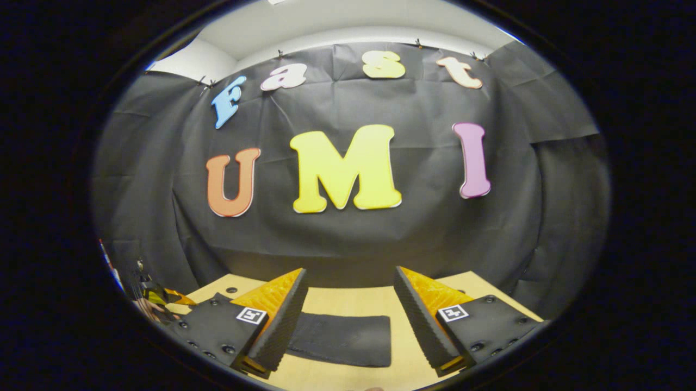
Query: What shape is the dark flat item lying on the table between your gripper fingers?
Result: Roughly rectangular
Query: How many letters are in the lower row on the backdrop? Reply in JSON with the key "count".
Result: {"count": 3}
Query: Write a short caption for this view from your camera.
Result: Colourful letters above a gripper's jaws
Query: From this vantage point, how far off is point <253, 212>, in cm? Answer in a sentence.
Result: The range from the camera to point <253, 212> is 61.8 centimeters.
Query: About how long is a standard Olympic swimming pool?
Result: 50 metres
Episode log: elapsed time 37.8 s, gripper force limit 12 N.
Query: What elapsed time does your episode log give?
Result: 37.8 s
Query: What's the distance to point <233, 93> from the camera position, in cm? Answer in a sentence.
Result: Point <233, 93> has a depth from the camera of 59.4 centimeters.
Query: Under 20 centimeters from the camera, the black cloth wall at <353, 239>?
Result: No.
